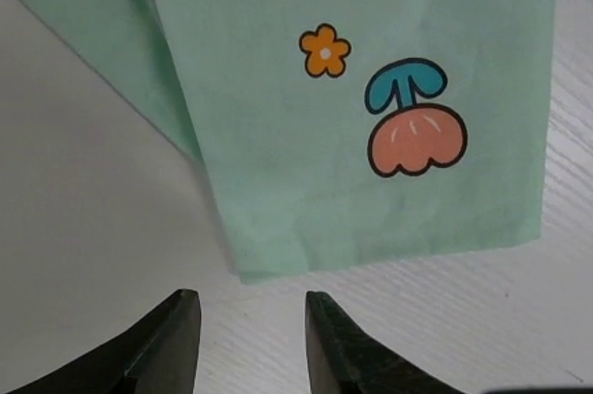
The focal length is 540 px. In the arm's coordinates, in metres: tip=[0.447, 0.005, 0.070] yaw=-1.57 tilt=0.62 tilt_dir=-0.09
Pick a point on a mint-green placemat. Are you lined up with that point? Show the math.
Mint-green placemat: at (377, 42)
Where the gripper would land, going straight down: (245, 248)
Error right in the image ≈ 0.045 m
Error up in the image ≈ 0.071 m
Image right, in the arm's axes = (cos(yaw), sin(yaw)) = (cos(-1.57), sin(-1.57)) = (0.001, -1.000)
Image up, in the arm's axes = (-sin(yaw), cos(yaw)) = (1.000, 0.001)
Move = error right * image right + error up * image up = 0.045 * (0.001, -1.000) + 0.071 * (1.000, 0.001) = (0.071, -0.045) m
New position = tip + move = (0.447, 0.005) + (0.071, -0.045) = (0.518, -0.040) m
Length of the move = sqrt(0.071^2 + (-0.045)^2) = 0.084 m
Lined up (within 0.02 m)? 0.084 >= 0.02, so no
